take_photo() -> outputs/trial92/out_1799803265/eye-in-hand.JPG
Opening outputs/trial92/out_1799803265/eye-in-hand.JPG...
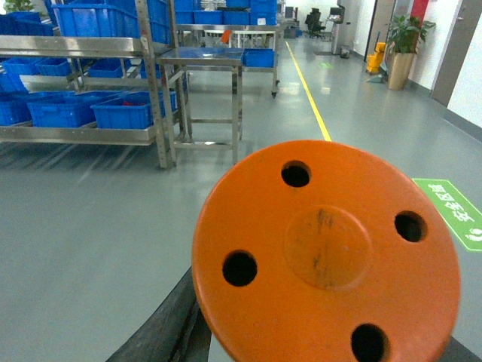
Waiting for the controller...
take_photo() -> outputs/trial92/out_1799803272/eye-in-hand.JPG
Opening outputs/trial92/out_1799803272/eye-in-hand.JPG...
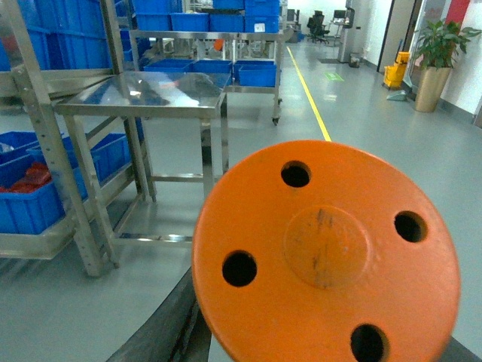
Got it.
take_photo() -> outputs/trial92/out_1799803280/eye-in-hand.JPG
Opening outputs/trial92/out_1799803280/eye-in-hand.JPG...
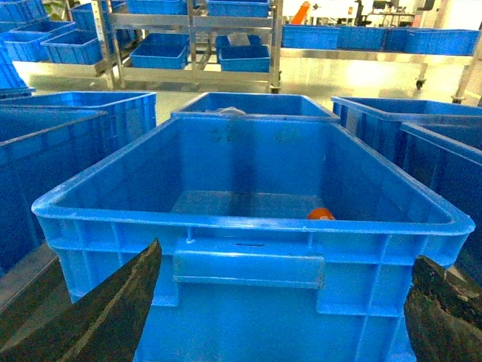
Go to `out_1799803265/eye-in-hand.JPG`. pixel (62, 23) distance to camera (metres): 1.7
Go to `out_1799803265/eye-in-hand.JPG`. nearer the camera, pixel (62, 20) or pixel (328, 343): pixel (328, 343)
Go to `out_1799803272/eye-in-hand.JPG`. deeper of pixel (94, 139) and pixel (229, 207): pixel (94, 139)
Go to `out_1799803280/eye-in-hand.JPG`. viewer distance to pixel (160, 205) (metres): 0.5
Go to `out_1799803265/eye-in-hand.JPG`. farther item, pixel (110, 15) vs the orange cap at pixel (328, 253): pixel (110, 15)
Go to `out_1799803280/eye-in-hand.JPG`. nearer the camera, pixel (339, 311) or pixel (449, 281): pixel (449, 281)
